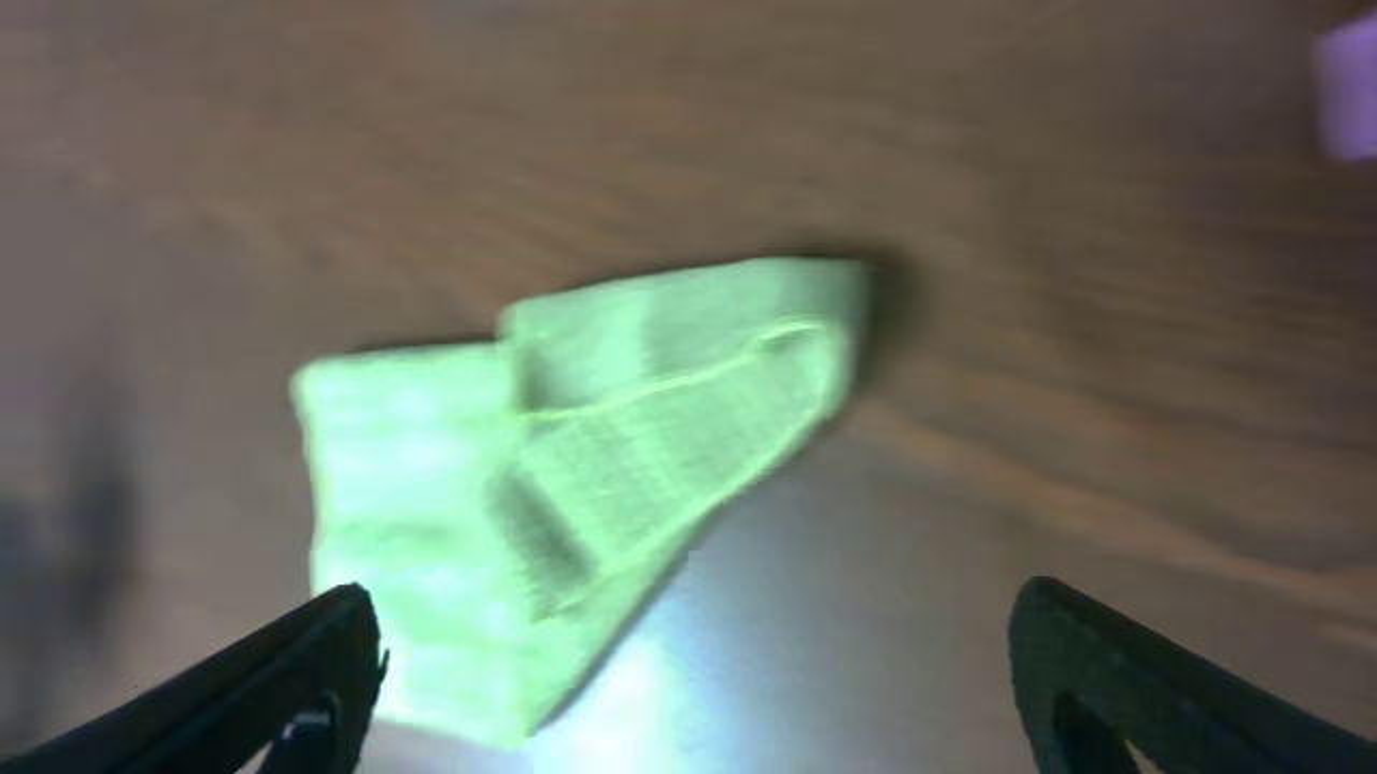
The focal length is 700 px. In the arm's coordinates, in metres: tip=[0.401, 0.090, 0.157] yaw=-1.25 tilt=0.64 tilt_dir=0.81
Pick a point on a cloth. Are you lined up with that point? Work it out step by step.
Cloth: pixel (528, 459)
Where the gripper would land, going straight down: (836, 537)
Error right in the picture ~ -0.119 m
Error up in the picture ~ 0.028 m
Picture right, in the arm's axes = (cos(yaw), sin(yaw)) = (cos(-1.25), sin(-1.25)) = (0.315, -0.949)
Picture up, in the arm's axes = (-sin(yaw), cos(yaw)) = (0.949, 0.315)
Move = error right * picture right + error up * picture up = -0.119 * (0.315, -0.949) + 0.028 * (0.949, 0.315) = (-0.011, 0.122) m
Target = tip + move = (0.401, 0.090) + (-0.011, 0.122) = (0.390, 0.212) m
Length of the move = sqrt((-0.011)**2 + 0.122**2) = 0.122 m
Lined up (within 0.02 m)? 0.122 >= 0.02, so no
